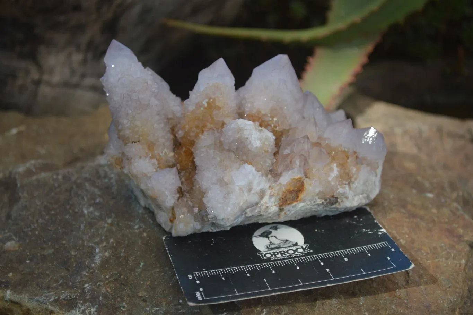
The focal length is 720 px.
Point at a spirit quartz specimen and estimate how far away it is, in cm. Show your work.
Position in the image: (234, 146)
Edge pixels: (111, 123), (380, 173)
Size in pixels = sqrt((380 - 111)^2 + (173 - 123)^2) = 274 px
Physical size ≈ 11.5 cm
Distance from the camera = focal length * physical size / size in pixels = 720 * 11.5 / 274 = 30.2 cm
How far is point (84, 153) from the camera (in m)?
0.382
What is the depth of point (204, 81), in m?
0.301
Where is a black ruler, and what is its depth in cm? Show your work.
Position in the image: (282, 256)
Edge pixels: (175, 270), (396, 245)
Size in pixels = sqrt((396 - 175)^2 + (270 - 245)^2) = 222 px
Physical size ≈ 9.1 cm
Distance from the camera = focal length * physical size / size in pixels = 720 * 9.1 / 222 = 29.5 cm
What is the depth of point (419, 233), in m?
0.323
